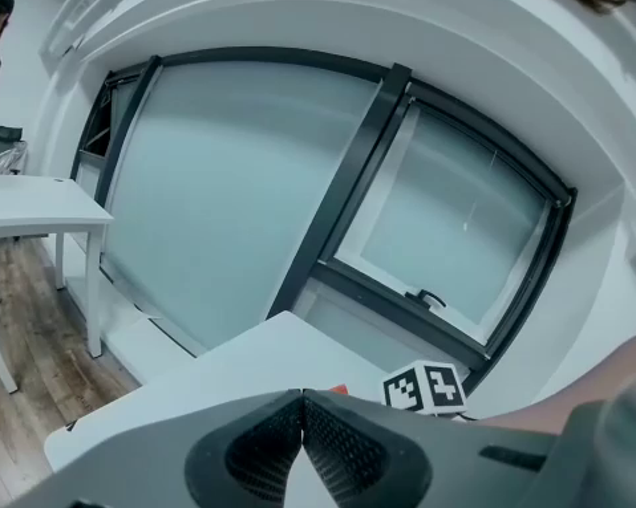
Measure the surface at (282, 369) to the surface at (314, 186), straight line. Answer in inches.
26.5
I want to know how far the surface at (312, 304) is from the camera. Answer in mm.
839
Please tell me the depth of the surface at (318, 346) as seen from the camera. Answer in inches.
19.3
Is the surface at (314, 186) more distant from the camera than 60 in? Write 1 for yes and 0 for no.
0
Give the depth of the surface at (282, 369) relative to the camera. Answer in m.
0.347
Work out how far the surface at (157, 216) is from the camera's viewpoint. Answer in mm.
966
